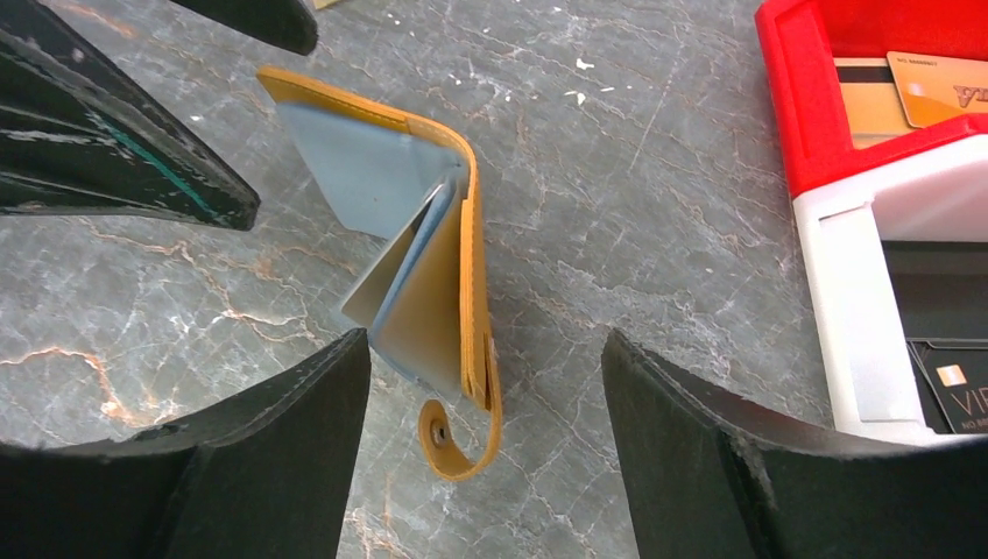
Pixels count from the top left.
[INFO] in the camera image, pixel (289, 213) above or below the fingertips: Above.
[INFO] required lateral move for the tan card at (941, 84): Right.
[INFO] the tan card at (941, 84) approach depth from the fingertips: 187 millimetres.
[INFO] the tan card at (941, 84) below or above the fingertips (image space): Above.
